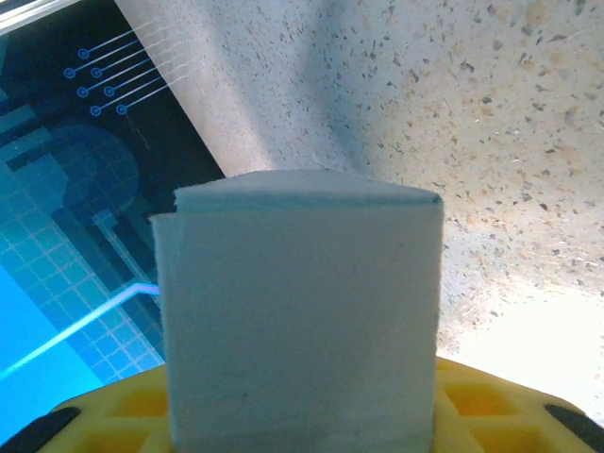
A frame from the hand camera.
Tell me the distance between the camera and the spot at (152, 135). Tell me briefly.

It's 27.2 inches away.

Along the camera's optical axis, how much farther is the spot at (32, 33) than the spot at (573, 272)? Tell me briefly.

Something like 20.2 inches.

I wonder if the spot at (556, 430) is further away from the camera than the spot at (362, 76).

No.

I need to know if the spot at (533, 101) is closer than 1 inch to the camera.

No.

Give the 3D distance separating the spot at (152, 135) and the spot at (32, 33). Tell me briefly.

I'd say 9.7 inches.

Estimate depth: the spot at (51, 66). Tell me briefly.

It's roughly 25.0 inches from the lens.

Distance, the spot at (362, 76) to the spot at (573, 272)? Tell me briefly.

Close to 4.0 inches.

